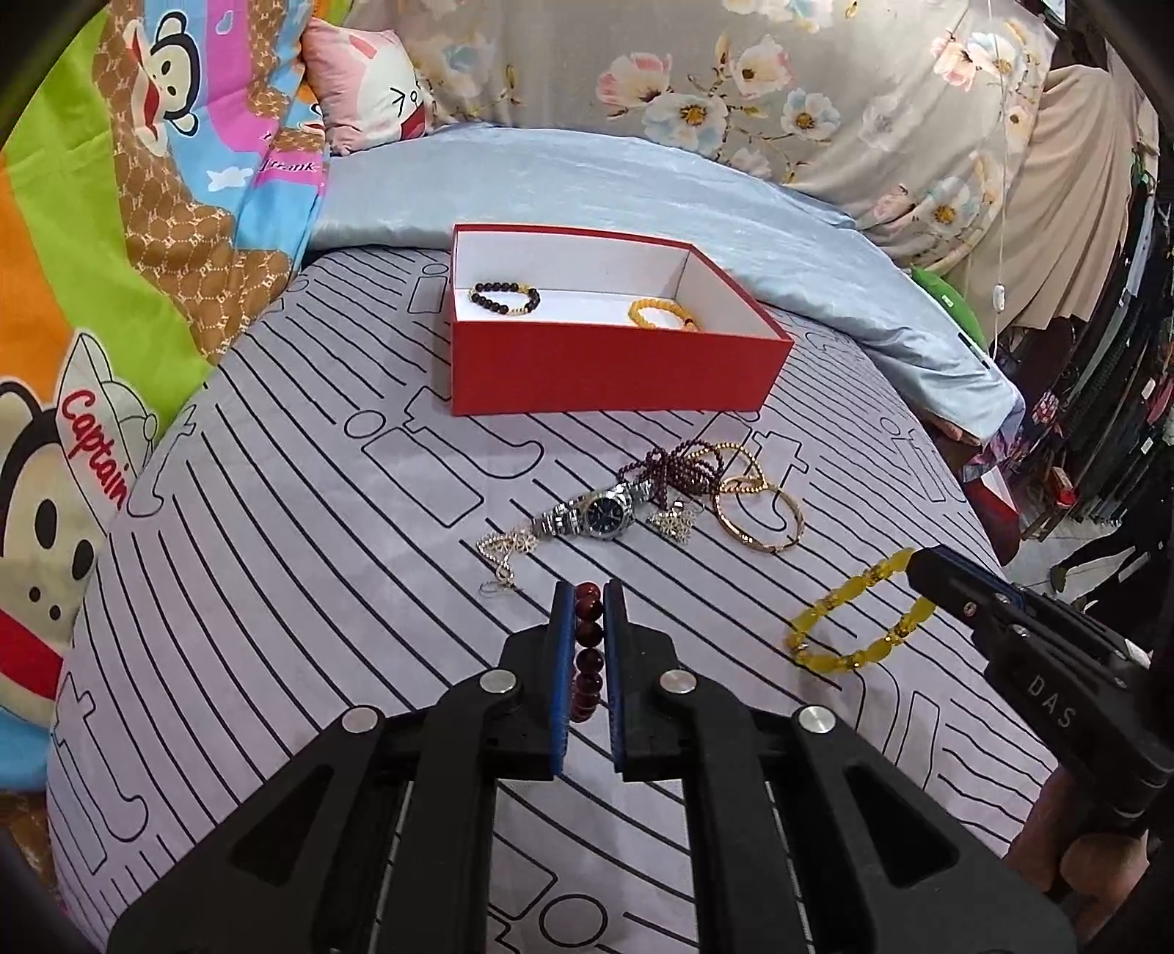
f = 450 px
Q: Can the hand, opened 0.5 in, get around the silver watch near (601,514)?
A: no
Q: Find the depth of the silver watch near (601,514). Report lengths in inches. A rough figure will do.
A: 9 in
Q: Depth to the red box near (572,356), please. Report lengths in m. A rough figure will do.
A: 0.25 m
